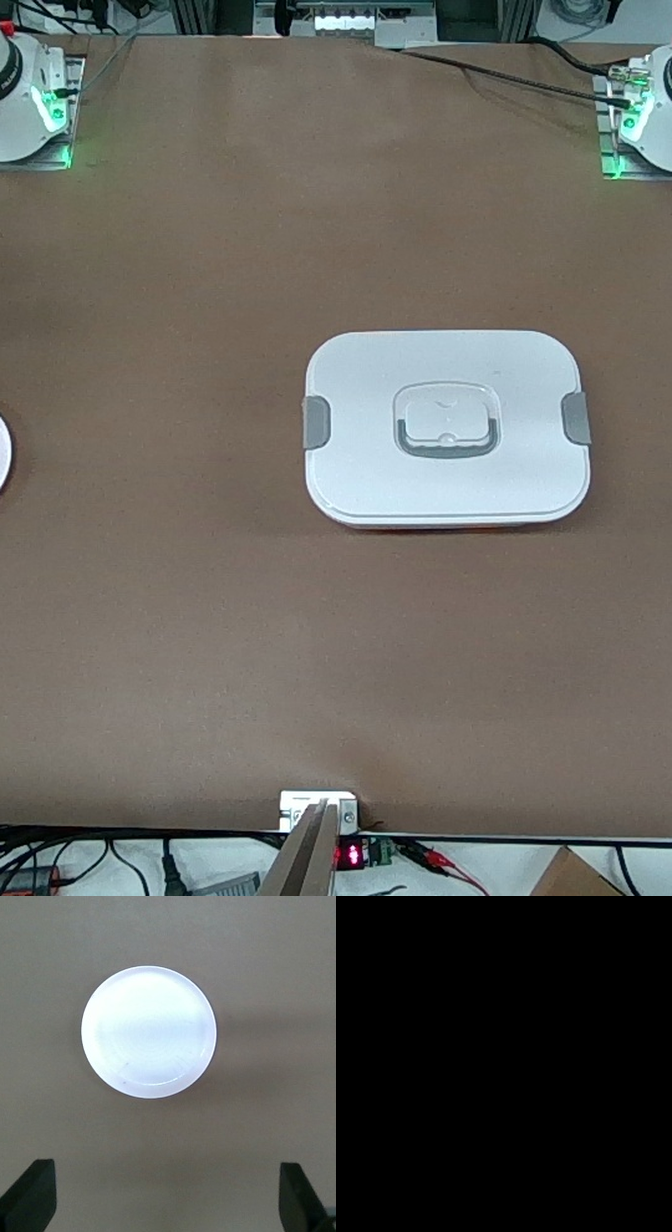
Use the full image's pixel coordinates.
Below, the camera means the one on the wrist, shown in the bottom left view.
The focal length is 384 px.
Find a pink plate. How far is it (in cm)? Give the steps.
Pixel: (149, 1032)
Endpoints: (81, 1032), (217, 1032)
Apparent size = 217 - 81 = 136 px
Physical size ≈ 18.7 cm
Distance = focal length · physical size / apparent size = 384 · 18.7 / 136 = 52.8 cm
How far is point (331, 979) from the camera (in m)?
0.536
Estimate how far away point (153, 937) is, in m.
0.522
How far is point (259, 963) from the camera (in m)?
0.530
